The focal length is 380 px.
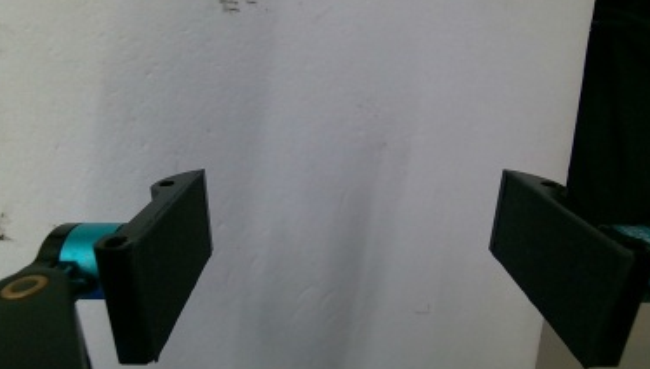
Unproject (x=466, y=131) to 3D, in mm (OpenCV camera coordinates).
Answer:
(66, -25, 176)

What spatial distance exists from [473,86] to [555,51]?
0.04 metres

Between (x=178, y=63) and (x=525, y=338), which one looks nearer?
(x=178, y=63)

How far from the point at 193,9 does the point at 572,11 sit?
17.1cm

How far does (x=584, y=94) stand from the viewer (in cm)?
30.5

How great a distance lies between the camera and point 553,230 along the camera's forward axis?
0.276 ft

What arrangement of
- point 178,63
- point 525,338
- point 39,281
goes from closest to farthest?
point 39,281
point 178,63
point 525,338

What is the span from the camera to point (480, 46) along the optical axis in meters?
0.17

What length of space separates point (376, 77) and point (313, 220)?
71 mm

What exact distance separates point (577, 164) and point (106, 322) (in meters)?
0.33

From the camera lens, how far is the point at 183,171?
170 mm

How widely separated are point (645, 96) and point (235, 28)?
0.32 meters

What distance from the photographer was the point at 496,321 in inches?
7.39

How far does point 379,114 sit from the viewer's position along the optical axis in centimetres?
17.2

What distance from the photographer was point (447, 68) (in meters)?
0.17

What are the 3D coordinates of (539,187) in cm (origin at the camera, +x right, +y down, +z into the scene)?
(5.2, 0.1, 9.2)

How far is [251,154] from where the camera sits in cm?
17.0

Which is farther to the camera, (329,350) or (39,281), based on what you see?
(329,350)

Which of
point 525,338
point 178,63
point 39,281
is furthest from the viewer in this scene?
point 525,338

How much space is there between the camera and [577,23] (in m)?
0.17

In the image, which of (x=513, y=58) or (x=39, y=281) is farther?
(x=513, y=58)

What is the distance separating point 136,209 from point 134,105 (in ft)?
0.15

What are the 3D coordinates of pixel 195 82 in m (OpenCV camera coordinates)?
(-0.057, -0.045, 0.165)
